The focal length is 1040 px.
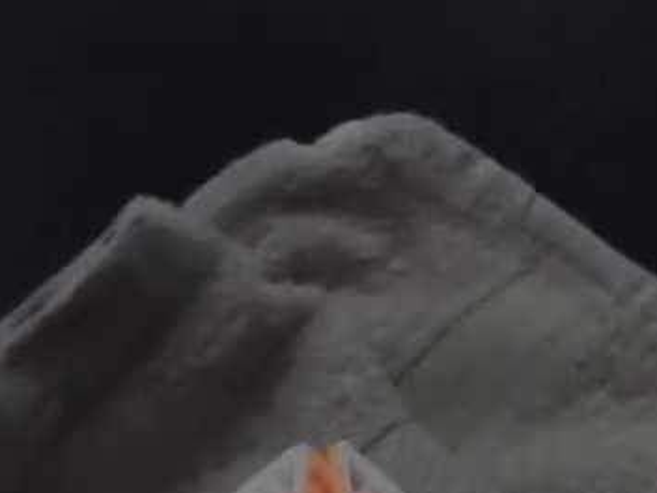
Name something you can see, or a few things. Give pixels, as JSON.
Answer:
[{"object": "smoother strip", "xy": [503, 350]}]

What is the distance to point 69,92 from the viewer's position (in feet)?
0.97

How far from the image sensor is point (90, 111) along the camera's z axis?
11.27 inches

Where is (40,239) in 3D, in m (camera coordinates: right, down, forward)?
(-0.077, -0.002, 0.267)

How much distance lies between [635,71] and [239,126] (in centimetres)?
9.9

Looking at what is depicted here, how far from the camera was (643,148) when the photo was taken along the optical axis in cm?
20.5

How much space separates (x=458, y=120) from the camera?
229 mm

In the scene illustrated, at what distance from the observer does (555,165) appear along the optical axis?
0.21 metres

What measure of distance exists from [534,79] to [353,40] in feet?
0.17

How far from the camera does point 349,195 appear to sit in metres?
0.20

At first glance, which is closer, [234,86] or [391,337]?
[391,337]

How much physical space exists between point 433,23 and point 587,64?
44 millimetres

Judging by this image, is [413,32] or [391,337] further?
[413,32]

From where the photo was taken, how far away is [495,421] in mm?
175

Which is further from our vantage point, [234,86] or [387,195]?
[234,86]

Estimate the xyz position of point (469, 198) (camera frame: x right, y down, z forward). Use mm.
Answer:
(27, -9, 197)

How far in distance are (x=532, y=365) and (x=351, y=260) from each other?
0.04 metres

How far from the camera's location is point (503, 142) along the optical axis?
0.725 feet
